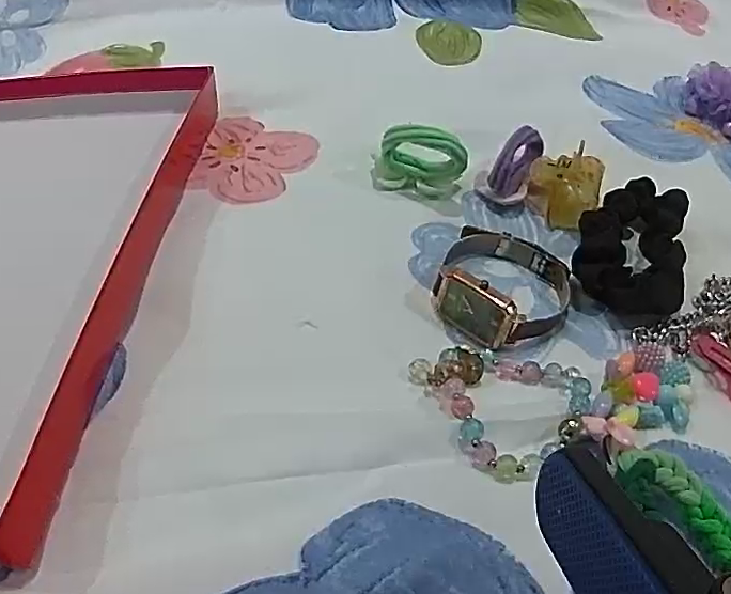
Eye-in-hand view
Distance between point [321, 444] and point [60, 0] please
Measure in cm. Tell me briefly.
Around 40.7 cm.
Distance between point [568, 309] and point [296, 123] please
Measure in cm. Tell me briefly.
Around 18.3 cm.
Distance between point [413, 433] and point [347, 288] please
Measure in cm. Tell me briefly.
Around 7.6 cm.
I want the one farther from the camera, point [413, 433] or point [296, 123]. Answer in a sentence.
Point [296, 123] is farther.
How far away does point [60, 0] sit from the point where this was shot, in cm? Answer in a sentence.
That's 42.6 cm.
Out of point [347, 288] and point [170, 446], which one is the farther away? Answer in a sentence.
Point [347, 288] sits farther back.
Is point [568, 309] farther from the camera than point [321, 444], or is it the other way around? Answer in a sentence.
I think point [568, 309].
